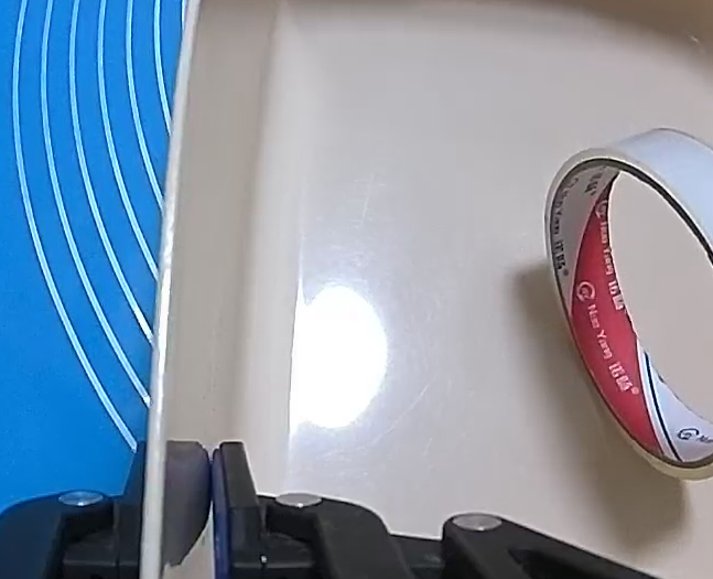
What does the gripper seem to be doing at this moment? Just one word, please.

Grasping

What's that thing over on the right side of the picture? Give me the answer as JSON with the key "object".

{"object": "roll of tape"}

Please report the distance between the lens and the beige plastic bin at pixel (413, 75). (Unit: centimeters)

Approximately 27.1 cm.

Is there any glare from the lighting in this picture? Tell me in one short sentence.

Yes, a bright white reflection shows near the middle of the shiny beige surface.

